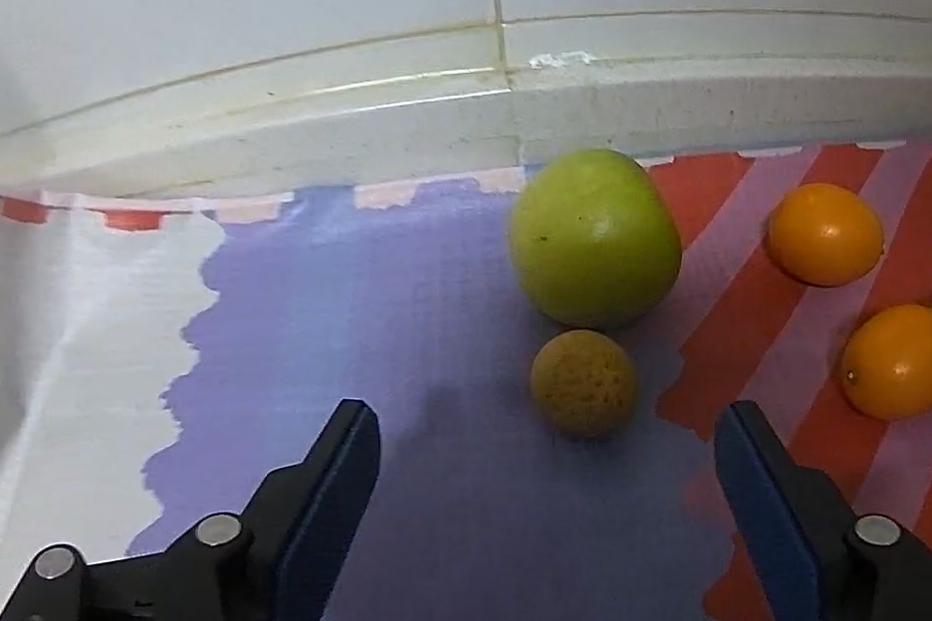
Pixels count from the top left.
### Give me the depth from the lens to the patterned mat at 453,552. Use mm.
Somewhere near 130 mm.

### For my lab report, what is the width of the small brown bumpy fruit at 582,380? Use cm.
It measures about 2.6 cm.

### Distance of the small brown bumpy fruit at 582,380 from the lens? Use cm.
It's roughly 14.0 cm from the lens.

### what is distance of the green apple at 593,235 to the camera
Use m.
0.151 m.

